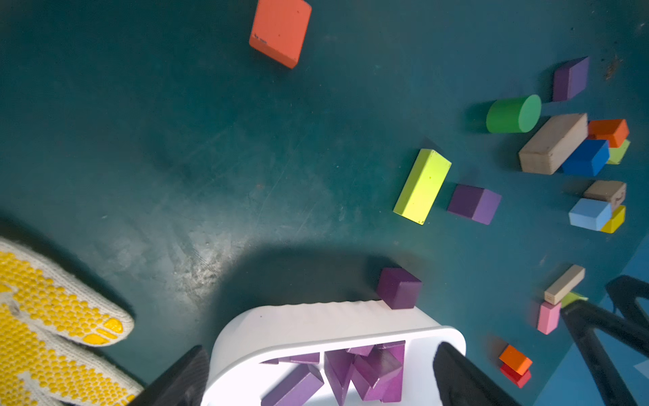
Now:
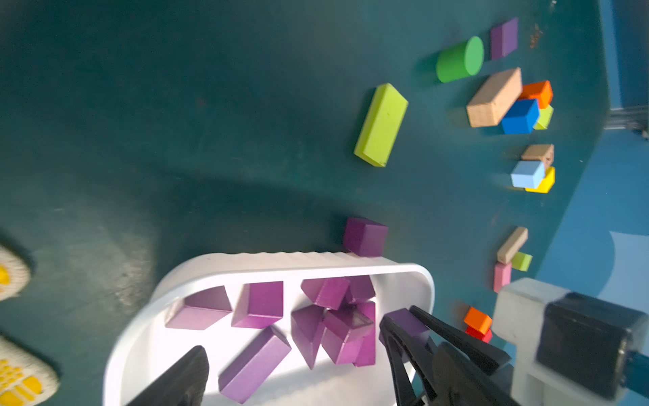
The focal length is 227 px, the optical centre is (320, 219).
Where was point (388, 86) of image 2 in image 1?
[432, 152]
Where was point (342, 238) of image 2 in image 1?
[376, 286]
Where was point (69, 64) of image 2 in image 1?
[165, 170]
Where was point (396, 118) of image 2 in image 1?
[438, 180]
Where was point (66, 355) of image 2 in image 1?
[152, 379]
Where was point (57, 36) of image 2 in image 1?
[158, 151]
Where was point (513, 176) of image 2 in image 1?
[572, 215]
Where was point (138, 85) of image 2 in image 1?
[212, 178]
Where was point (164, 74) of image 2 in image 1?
[232, 167]
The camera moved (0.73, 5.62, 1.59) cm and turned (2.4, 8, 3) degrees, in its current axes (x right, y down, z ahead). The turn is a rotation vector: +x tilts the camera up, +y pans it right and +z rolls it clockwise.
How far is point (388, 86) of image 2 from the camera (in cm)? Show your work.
Match in image 1: (432, 152)
Lens distortion: small, but non-square pixels can throw off triangulation
Depth by eye ≈ 19.4 cm
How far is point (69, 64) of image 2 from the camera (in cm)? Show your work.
Match in image 1: (165, 170)
Lens distortion: small, but non-square pixels can throw off triangulation
Depth by eye ≈ 11.6 cm
